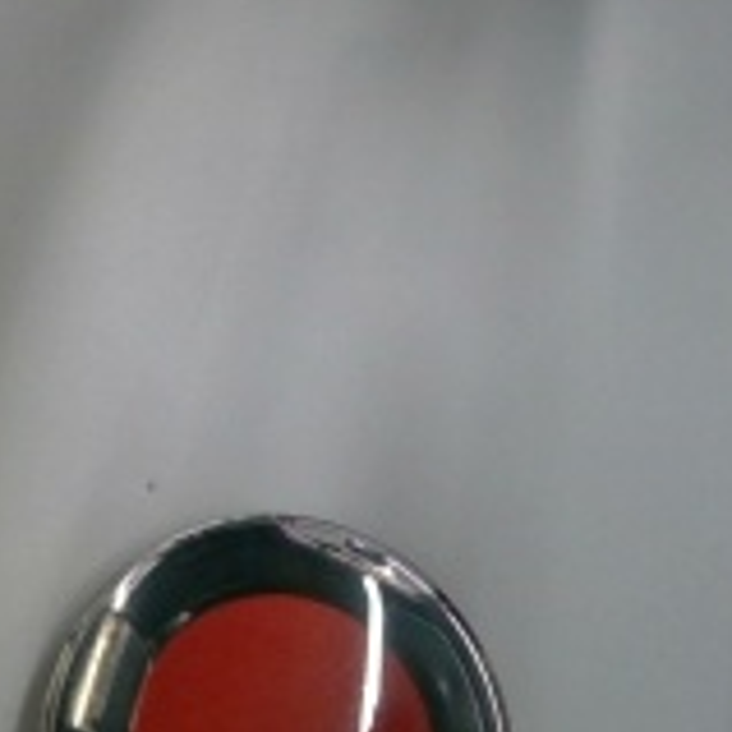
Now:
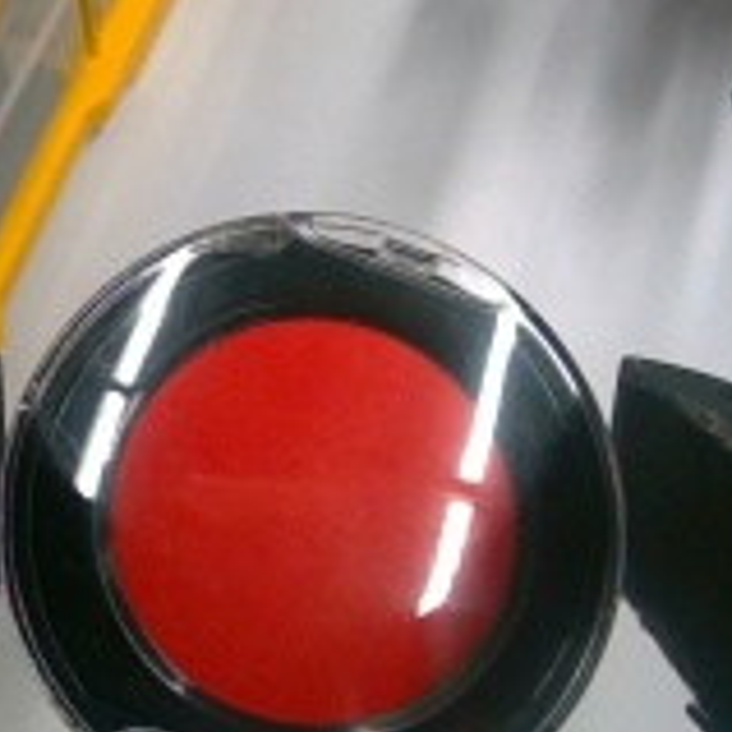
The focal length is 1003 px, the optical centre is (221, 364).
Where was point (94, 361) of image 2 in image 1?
moved
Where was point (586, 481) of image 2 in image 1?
moved
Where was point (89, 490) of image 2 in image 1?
moved
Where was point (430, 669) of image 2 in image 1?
moved
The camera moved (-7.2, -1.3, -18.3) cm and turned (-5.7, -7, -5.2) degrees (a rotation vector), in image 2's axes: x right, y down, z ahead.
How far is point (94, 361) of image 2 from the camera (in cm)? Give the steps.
In image 1: it moved, so can't triangulate
Estimated depth ≈ 8.9 cm
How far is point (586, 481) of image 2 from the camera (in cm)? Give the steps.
In image 1: it moved, so can't triangulate
Estimated depth ≈ 8.6 cm
